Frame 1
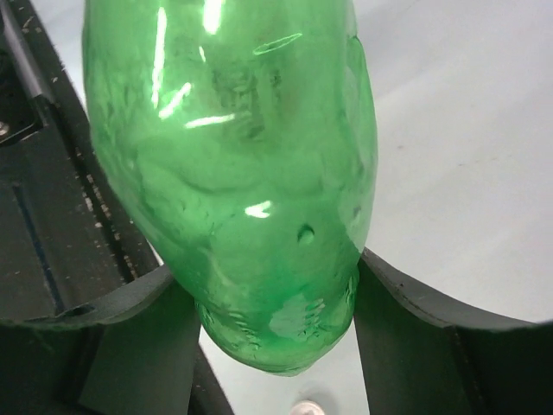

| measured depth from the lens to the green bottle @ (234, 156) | 6 centimetres |
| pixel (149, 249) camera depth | 32 centimetres |
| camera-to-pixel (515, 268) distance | 28 centimetres |
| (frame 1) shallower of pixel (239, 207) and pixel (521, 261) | Pixel (239, 207) |
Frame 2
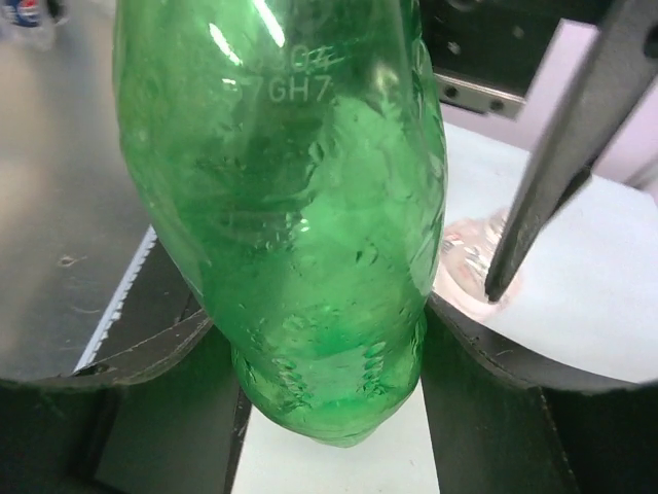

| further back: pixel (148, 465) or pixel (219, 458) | Pixel (219, 458) |
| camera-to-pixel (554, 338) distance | 53 centimetres |
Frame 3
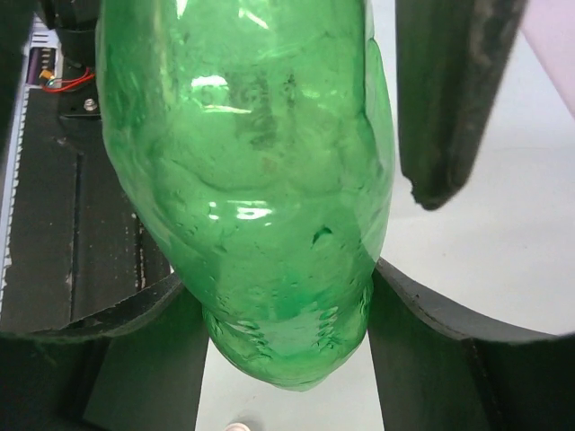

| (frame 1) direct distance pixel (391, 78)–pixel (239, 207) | 33 centimetres |
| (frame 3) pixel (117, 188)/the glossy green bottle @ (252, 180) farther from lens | Pixel (117, 188) |
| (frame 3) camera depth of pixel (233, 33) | 5 centimetres |
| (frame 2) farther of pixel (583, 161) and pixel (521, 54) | Pixel (521, 54) |
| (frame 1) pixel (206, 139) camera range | 6 centimetres |
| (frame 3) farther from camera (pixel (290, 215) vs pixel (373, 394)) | Pixel (373, 394) |
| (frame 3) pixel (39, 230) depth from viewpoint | 36 centimetres |
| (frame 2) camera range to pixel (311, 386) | 9 centimetres |
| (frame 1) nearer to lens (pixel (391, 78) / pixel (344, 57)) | Pixel (344, 57) |
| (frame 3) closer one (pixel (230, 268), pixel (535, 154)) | Pixel (230, 268) |
